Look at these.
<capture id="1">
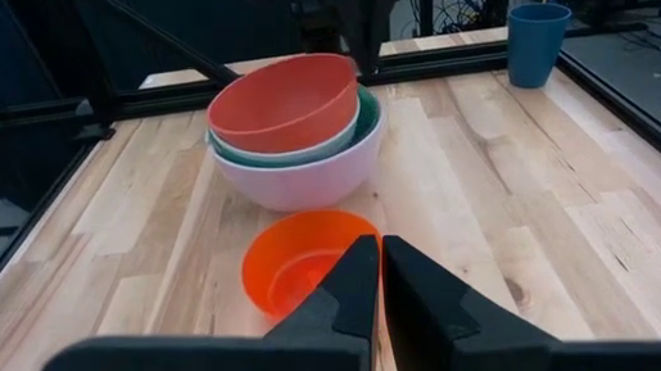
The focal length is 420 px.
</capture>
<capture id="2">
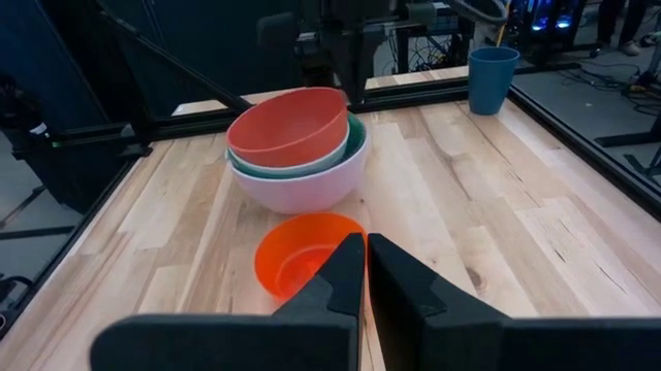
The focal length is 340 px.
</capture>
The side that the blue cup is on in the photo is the right.
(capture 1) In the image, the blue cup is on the right.
